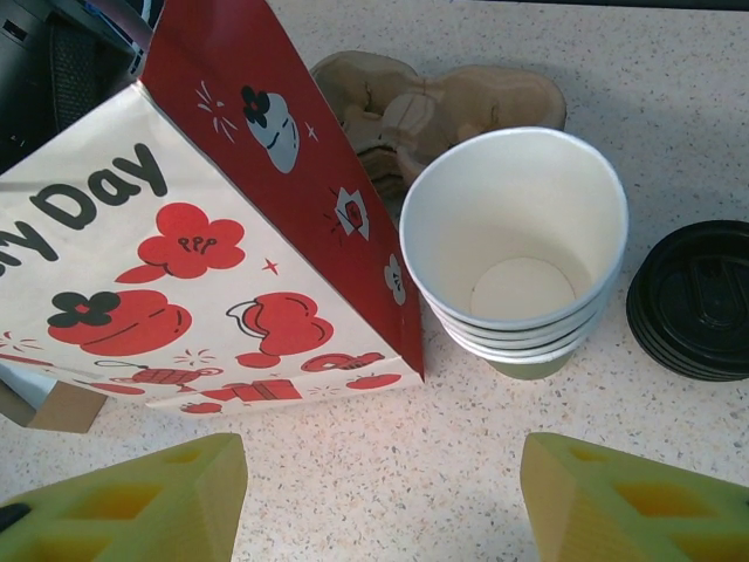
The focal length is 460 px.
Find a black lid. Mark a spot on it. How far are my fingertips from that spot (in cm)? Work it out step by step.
Where the fingertips would meet: pixel (383, 456), depth ≈ 9.3 cm
Black lid: pixel (687, 299), depth ≈ 27.5 cm
Forward = object depth - fingertip depth = 27.5 - 9.3 = 18.2 cm
Right of the fingertips ≈ 18.8 cm
Down from the fingertips ≈ -2.6 cm
Straight-line distance = sqrt(forward^2 + right^2 + down^2) = sqrt(18.2^2 + 18.8^2 + (-2.6)^2) = 26.3 cm
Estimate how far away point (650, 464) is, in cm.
7.4
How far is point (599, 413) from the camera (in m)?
0.30
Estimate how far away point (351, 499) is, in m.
0.33
